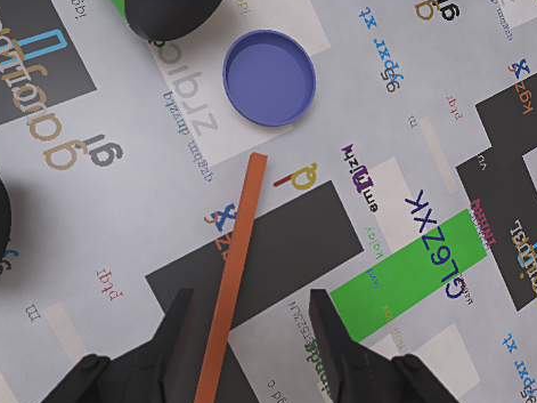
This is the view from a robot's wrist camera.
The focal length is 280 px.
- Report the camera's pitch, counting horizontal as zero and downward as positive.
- ~75°
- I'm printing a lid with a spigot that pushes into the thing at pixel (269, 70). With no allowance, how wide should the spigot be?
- ~5.6 centimetres
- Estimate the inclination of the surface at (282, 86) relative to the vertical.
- ~90°
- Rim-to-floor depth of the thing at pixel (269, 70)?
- ~0.8 centimetres
